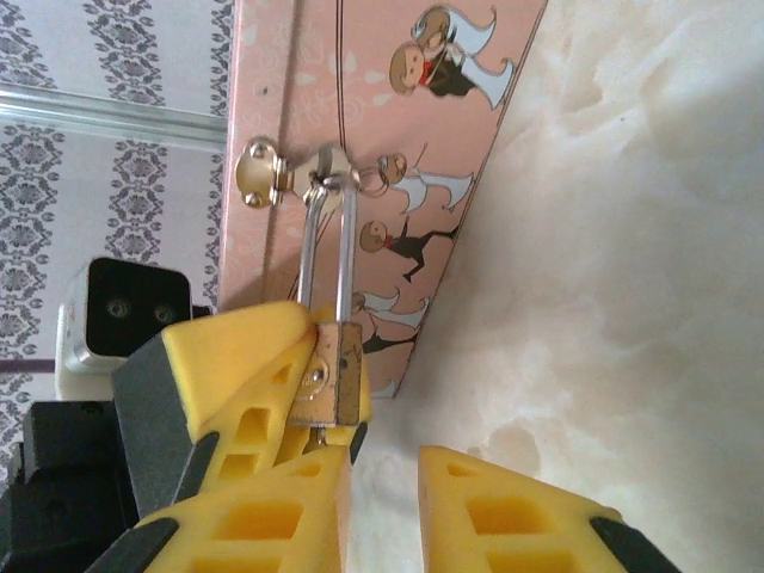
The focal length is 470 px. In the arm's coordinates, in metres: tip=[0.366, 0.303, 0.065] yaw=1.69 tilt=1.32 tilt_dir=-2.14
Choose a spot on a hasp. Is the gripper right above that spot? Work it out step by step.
Hasp: at (257, 173)
Going straight down, the gripper lands at: (598, 455)
Offset right in the image ≈ -0.043 m
Offset up in the image ≈ 0.080 m
Image right, in the arm's axes = (cos(yaw), sin(yaw)) = (cos(1.69), sin(1.69)) = (-0.119, 0.993)
Image up, in the arm's axes = (-sin(yaw), cos(yaw)) = (-0.993, -0.119)
Move = offset right · image right + offset up · image up = -0.043 · (-0.119, 0.993) + 0.080 · (-0.993, -0.119) = (-0.074, -0.052) m
Target = tip + move = (0.366, 0.303) + (-0.074, -0.052) = (0.292, 0.251) m
Length of the move = √((-0.074)² + (-0.052)²) = 0.090 m
Lined up (within 0.02 m)? 0.090 ≥ 0.02, so no
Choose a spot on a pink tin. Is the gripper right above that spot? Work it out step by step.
Pink tin: at (288, 72)
Going straight down, the gripper lands at: (598, 455)
Offset right in the image ≈ -0.024 m
Offset up in the image ≈ 0.102 m
Image right, in the arm's axes = (cos(yaw), sin(yaw)) = (cos(1.69), sin(1.69)) = (-0.119, 0.993)
Image up, in the arm's axes = (-sin(yaw), cos(yaw)) = (-0.993, -0.119)
Move = offset right · image right + offset up · image up = -0.024 · (-0.119, 0.993) + 0.102 · (-0.993, -0.119) = (-0.098, -0.036) m
Target = tip + move = (0.366, 0.303) + (-0.098, -0.036) = (0.268, 0.267) m
Length of the move = √((-0.098)² + (-0.036)²) = 0.104 m
Lined up (within 0.02 m)? 0.104 ≥ 0.02, so no
